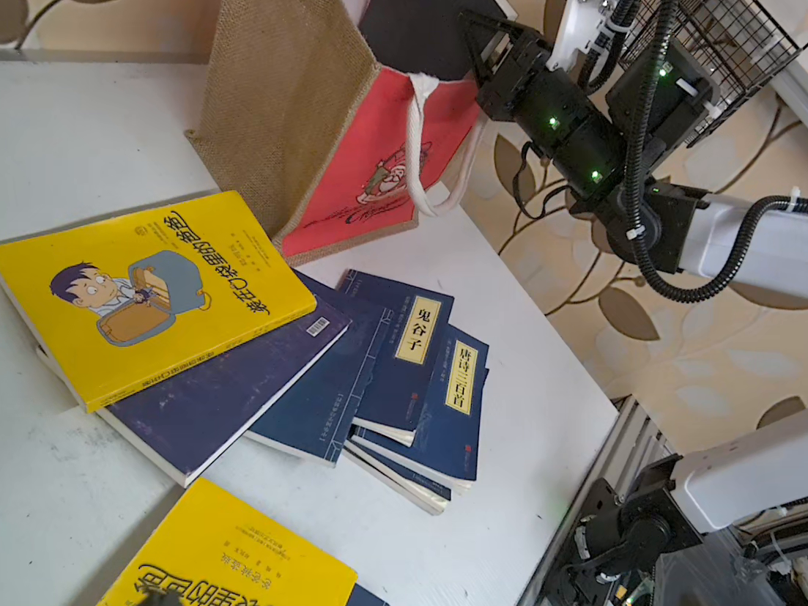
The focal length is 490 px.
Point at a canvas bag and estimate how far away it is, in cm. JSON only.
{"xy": [313, 121], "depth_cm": 46.4}
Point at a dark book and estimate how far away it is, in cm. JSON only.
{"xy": [304, 423], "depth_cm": 42.7}
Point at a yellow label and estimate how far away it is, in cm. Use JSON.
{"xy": [416, 338], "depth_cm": 52.6}
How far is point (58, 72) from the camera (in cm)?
50.0
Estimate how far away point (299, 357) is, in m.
0.449
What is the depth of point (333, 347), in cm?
48.2
